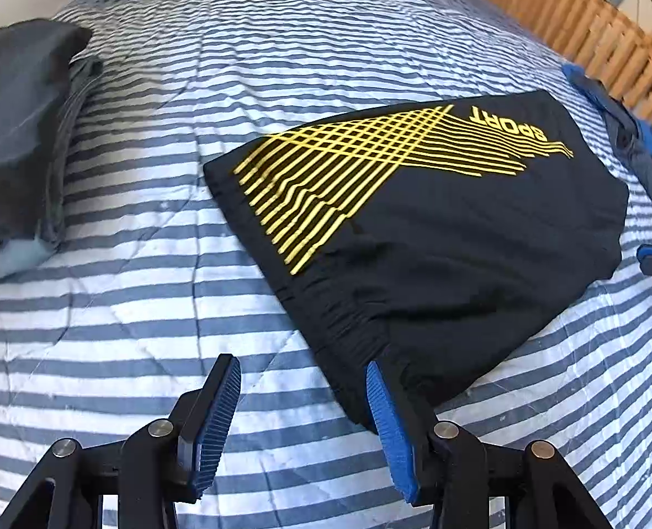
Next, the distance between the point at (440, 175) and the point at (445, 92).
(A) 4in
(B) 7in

(B)

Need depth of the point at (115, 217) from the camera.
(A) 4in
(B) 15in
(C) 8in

(C)

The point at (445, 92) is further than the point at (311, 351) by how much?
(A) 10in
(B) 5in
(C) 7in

(C)

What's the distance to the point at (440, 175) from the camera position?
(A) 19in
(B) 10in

(B)

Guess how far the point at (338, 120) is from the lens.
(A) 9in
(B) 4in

(A)

